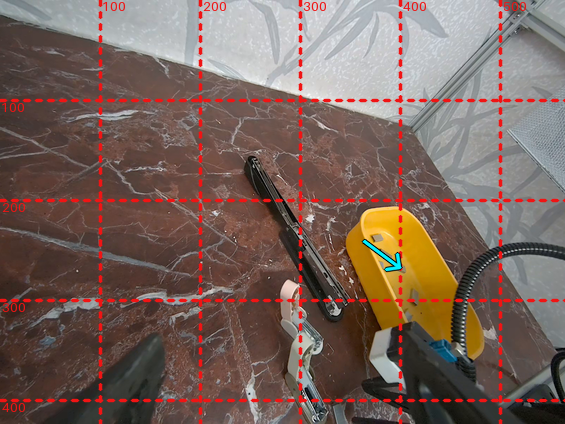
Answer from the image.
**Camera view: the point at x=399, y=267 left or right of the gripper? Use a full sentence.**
Compared with the jaws, the point at x=399, y=267 is off to the right.

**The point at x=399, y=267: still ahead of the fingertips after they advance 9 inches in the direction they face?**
yes

